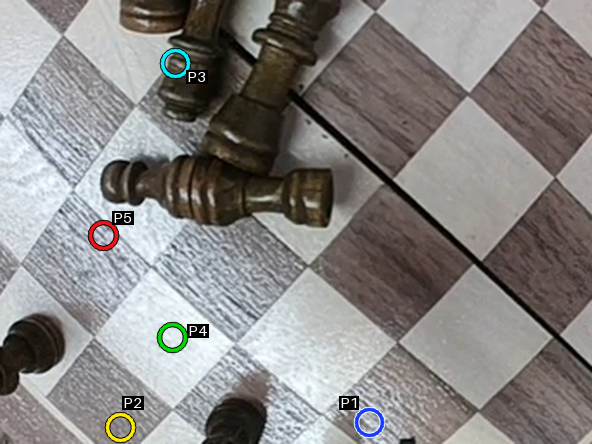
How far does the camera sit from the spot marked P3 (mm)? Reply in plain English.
About 135mm.

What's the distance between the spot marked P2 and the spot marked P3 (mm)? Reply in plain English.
They're about 107mm apart.

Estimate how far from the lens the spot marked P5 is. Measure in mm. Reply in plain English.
Around 157mm.

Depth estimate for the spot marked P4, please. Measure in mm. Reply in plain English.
Roughly 159mm.

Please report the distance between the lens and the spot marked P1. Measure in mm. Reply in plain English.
Looks like 155mm.

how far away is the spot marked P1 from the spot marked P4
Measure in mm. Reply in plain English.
I get 58mm.

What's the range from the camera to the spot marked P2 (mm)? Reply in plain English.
The depth is 167mm.

